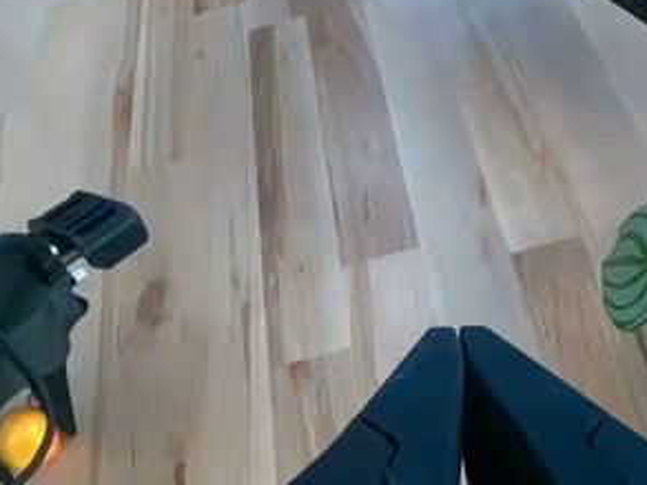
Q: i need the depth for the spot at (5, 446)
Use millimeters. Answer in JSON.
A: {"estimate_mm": 354}
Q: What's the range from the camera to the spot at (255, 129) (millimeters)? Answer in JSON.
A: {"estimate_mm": 477}
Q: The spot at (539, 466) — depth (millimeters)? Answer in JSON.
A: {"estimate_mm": 64}
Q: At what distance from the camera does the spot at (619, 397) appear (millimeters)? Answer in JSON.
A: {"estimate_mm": 309}
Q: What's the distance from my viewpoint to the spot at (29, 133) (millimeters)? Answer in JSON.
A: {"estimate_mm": 540}
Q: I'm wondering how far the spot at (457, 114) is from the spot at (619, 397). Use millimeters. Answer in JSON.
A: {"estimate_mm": 200}
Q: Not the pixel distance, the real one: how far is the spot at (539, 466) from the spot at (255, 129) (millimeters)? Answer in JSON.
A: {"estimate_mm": 428}
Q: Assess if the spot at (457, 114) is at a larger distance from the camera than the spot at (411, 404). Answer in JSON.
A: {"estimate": true}
